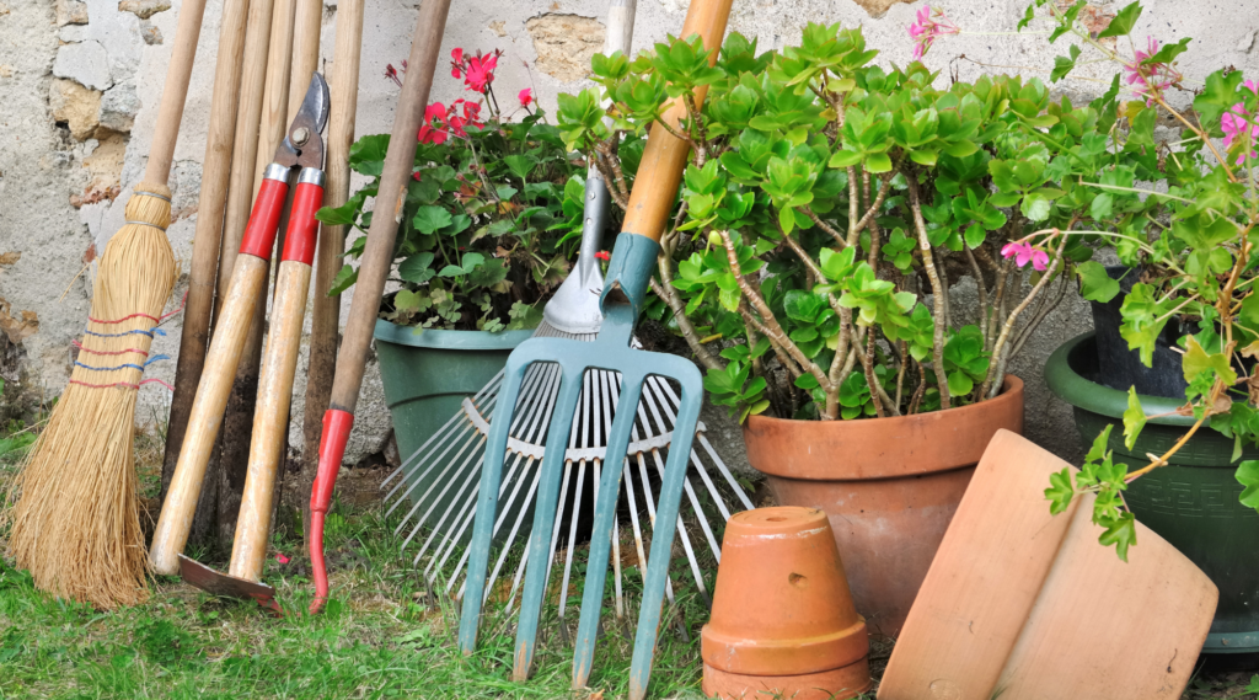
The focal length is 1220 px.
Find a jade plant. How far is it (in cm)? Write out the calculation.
Pixel: (848, 217)
Edge pixels: (569, 145), (1071, 277)
Apparent size = sqrt((1071 - 569)**2 + (277 - 145)**2) = 519 px
Real size ~ 57.8 cm
Distance from the camera = focal length * real size / apparent size = 1220 * 57.8 / 519 = 135.9 cm
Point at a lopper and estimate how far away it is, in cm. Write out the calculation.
Pixel: (273, 364)
Edge pixels: (202, 587), (315, 73)
Apparent size = sqrt((315 - 202)**2 + (587 - 73)**2) = 526 px
Real size ~ 69.7 cm
Distance from the camera = focal length * real size / apparent size = 1220 * 69.7 / 526 = 161.7 cm
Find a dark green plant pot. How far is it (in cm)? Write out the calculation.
Pixel: (435, 385)
Edge pixels: (411, 491), (449, 332)
Apparent size = sqrt((449 - 411)**2 + (491 - 332)**2) = 163 px
Real size ~ 22.8 cm
Distance from the camera = focal length * real size / apparent size = 1220 * 22.8 / 163 = 170.7 cm
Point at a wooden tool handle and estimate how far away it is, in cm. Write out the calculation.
Pixel: (207, 413)
Edge pixels: (159, 572), (255, 257)
Apparent size = sqrt((255 - 159)**2 + (572 - 257)**2) = 329 px
Real size ~ 43.1 cm
Distance from the camera = focal length * real size / apparent size = 1220 * 43.1 / 329 = 159.8 cm
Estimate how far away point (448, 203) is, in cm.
172.3
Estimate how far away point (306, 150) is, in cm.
166.9
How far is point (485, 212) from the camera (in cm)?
170.2
